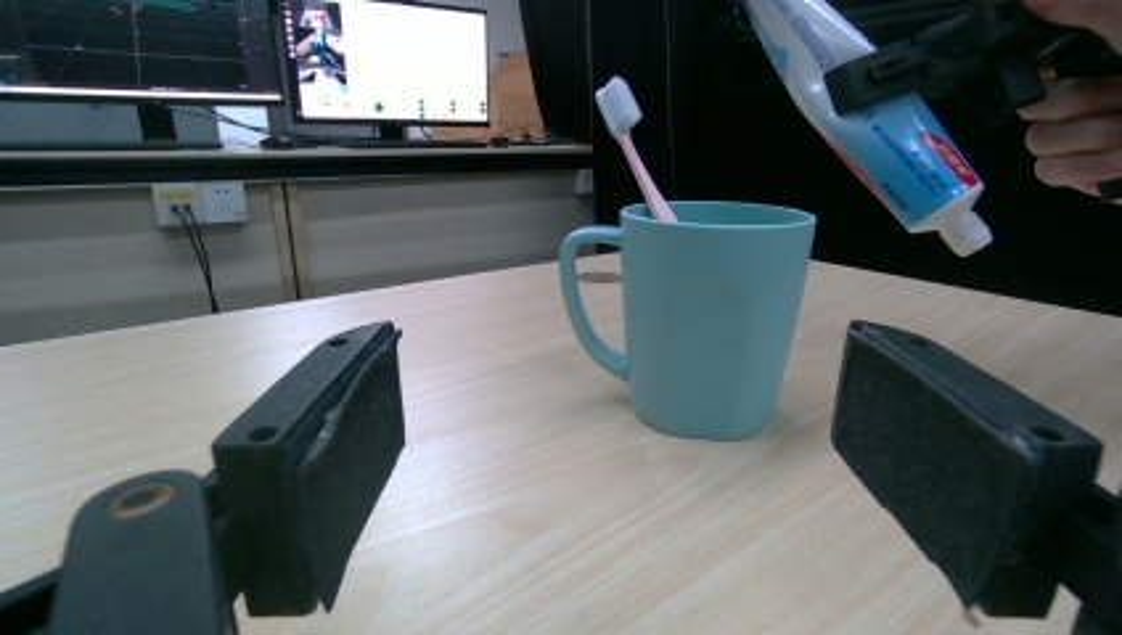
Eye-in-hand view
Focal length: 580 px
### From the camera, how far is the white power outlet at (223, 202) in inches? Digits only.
49.4

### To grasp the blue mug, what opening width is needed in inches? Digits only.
4.2

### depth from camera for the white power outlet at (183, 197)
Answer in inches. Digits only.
47.4

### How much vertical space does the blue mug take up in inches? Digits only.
3.9

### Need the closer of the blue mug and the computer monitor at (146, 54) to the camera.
blue mug

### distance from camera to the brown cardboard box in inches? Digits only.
90.4

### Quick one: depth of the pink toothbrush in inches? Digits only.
11.5

